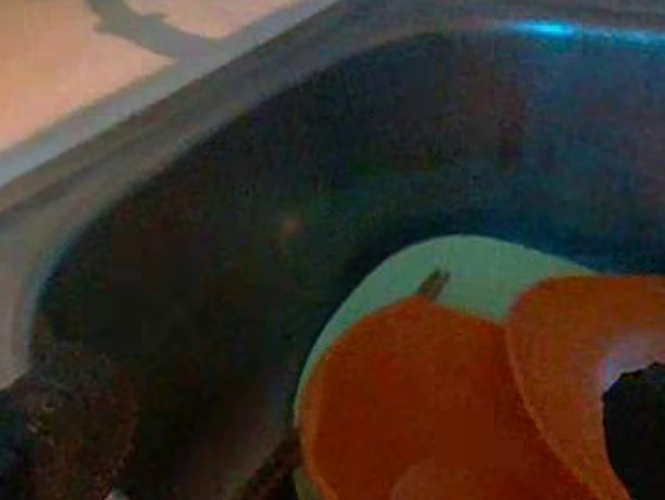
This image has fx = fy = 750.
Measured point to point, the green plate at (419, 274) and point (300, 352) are 9.1cm apart.
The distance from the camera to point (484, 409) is 33.0cm.
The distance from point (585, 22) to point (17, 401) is 38.1cm.
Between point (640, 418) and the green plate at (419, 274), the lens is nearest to point (640, 418).
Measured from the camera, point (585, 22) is 39.4cm away.
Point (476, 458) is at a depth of 31.9cm.
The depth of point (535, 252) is 44.8cm.
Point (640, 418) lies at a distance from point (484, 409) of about 24.2cm.
